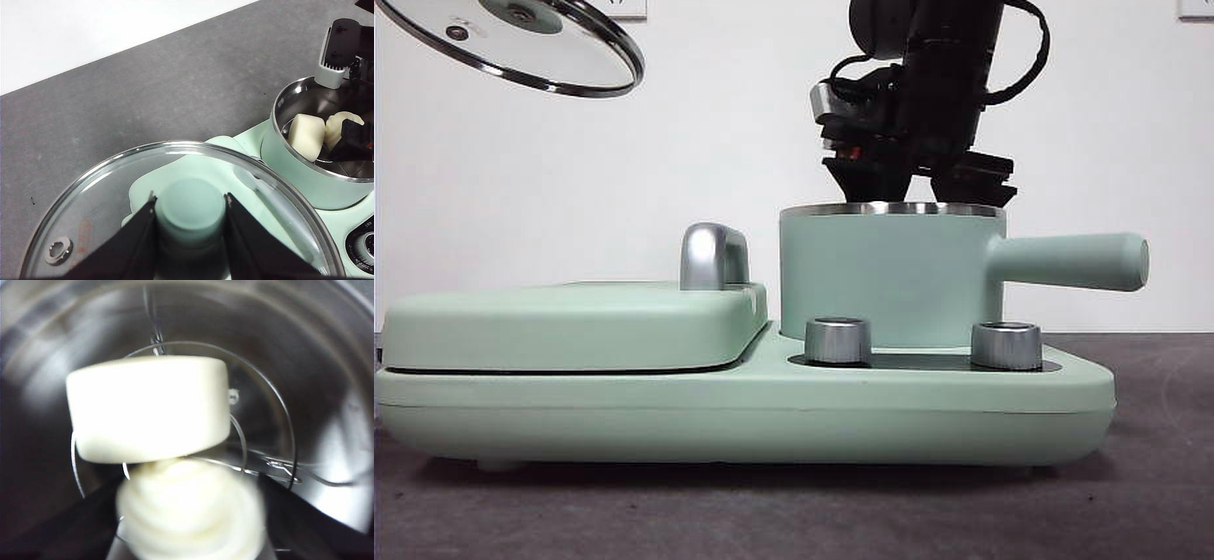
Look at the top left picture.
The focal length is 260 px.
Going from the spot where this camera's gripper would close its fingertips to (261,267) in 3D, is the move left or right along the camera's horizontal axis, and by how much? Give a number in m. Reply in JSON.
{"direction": "right", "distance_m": 0.017}

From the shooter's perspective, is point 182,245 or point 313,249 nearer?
point 182,245

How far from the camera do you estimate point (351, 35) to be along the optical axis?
26.6 centimetres

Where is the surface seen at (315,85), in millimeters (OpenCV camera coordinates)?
(160, -72, 343)

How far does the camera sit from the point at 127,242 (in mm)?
82

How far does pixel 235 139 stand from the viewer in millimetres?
415

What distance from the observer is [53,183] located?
43.6 centimetres

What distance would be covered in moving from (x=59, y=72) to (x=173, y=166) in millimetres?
523

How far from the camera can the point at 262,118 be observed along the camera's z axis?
0.500 meters

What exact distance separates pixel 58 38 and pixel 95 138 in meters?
0.229

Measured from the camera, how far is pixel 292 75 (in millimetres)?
565

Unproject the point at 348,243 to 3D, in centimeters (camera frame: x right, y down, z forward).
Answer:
(18.0, 11.9, 30.6)

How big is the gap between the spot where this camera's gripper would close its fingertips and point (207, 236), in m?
0.021

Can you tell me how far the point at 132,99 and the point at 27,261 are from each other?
43.7 cm

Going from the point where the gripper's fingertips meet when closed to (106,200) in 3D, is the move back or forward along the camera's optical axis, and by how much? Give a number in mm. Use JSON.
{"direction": "forward", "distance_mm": 42}

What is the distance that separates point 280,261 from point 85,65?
2.076 ft

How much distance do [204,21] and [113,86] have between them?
308mm

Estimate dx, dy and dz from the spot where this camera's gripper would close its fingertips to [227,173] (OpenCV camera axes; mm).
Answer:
(25, -6, 67)

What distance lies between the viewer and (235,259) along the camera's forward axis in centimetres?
9.8

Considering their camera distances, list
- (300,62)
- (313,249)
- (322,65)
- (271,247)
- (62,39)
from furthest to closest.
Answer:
(300,62) → (62,39) → (322,65) → (313,249) → (271,247)

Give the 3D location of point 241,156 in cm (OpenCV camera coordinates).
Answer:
(3.6, 1.2, 19.1)

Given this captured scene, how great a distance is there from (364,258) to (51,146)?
49.3 centimetres

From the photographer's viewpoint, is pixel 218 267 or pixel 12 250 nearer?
pixel 218 267

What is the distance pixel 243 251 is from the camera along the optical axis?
0.274 feet

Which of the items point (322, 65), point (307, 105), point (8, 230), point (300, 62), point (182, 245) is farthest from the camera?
point (300, 62)

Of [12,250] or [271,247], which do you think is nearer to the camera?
[271,247]

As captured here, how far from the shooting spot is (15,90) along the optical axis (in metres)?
0.566
